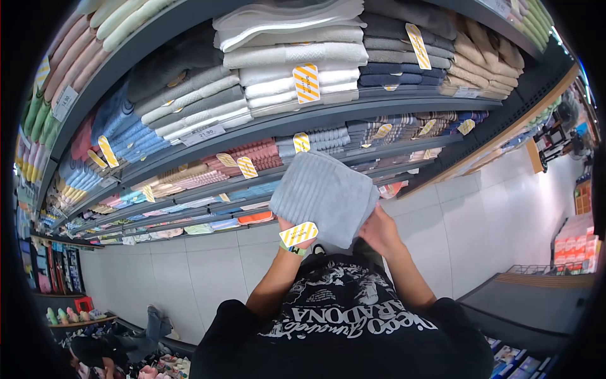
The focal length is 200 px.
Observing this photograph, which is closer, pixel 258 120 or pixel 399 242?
pixel 258 120

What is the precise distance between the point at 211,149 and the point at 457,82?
584mm

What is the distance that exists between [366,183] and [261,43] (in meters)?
0.33

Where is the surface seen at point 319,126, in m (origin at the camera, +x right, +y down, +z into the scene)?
(0.023, -0.160, 0.468)

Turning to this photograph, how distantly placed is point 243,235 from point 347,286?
1.24 m

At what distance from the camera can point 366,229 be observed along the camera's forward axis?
464mm

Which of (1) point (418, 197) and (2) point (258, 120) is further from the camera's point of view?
(1) point (418, 197)

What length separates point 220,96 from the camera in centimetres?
27.0

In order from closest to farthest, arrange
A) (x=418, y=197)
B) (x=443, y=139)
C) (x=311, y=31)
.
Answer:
(x=311, y=31)
(x=443, y=139)
(x=418, y=197)

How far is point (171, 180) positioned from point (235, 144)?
26.6 cm

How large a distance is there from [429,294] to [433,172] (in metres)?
0.76

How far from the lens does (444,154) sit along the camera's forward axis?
785 mm

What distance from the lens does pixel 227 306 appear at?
1.122 ft

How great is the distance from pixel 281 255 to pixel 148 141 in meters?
0.41

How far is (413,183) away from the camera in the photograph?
3.816ft

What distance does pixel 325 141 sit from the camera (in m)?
0.49

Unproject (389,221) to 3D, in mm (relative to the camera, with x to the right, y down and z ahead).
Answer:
(175, 69, 401)

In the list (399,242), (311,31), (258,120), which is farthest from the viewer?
(399,242)

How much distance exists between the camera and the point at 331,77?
0.28m

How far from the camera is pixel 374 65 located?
0.27 m

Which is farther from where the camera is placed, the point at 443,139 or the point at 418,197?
the point at 418,197

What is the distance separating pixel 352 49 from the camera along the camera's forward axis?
222 mm

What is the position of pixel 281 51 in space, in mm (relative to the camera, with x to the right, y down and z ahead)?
(-40, -188, 212)
